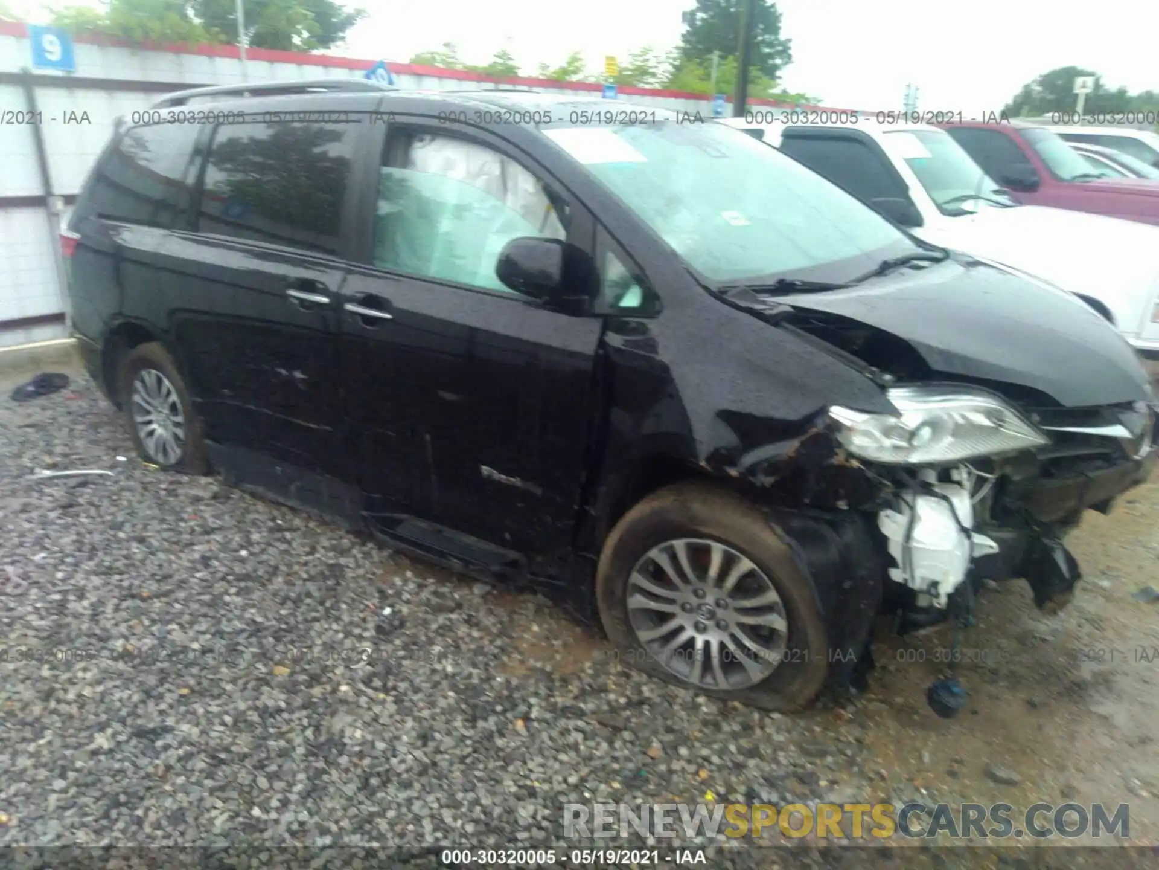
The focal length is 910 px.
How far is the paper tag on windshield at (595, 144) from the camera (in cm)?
332.0
